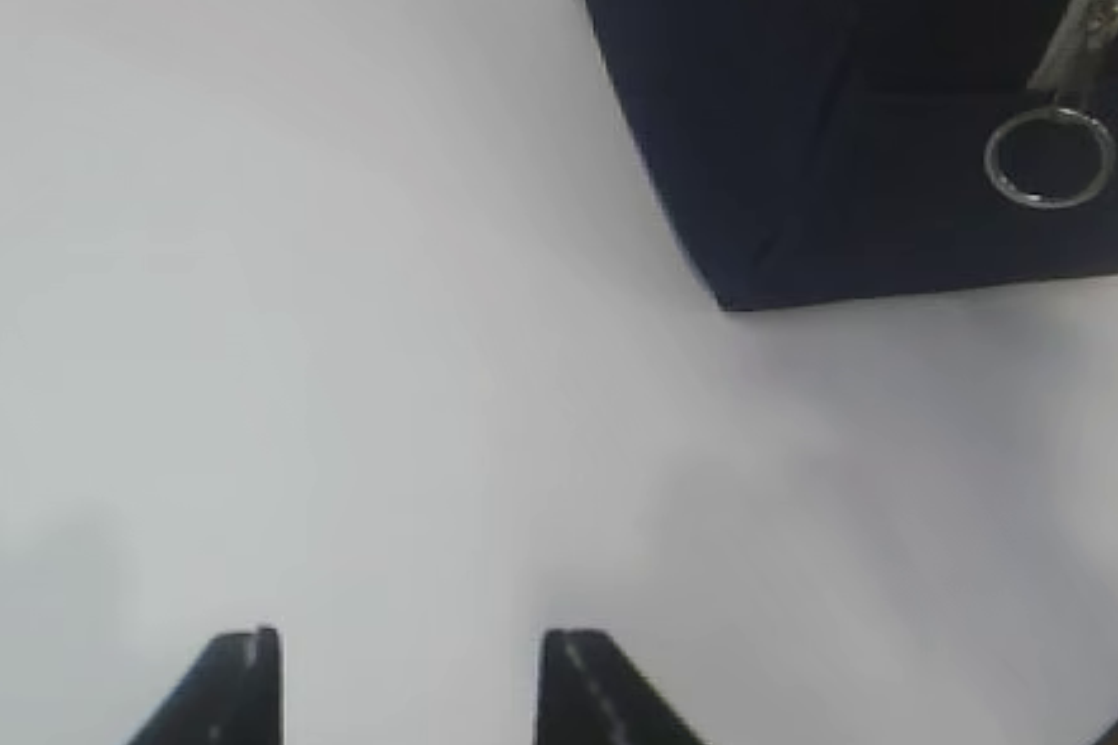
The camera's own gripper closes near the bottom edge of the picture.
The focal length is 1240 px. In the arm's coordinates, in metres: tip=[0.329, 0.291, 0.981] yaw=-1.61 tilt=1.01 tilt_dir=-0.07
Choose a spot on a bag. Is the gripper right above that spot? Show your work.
Bag: at (903, 46)
Where the gripper would land: below the image
Offset right in the image ≈ 0.133 m
Offset up in the image ≈ 0.216 m
Image right, in the arm's axes = (cos(yaw), sin(yaw)) = (cos(-1.61), sin(-1.61)) = (-0.039, -0.999)
Image up, in the arm's axes = (-sin(yaw), cos(yaw)) = (0.999, -0.039)
Move = offset right * image right + offset up * image up = 0.133 * (-0.039, -0.999) + 0.216 * (0.999, -0.039) = (0.211, -0.141) m
New position = tip + move = (0.329, 0.291) + (0.211, -0.141) = (0.540, 0.150) m
Distance to move = sqrt(0.211^2 + (-0.141)^2) = 0.254 m
Lined up (within 0.02 m)? 0.254 >= 0.02, so no
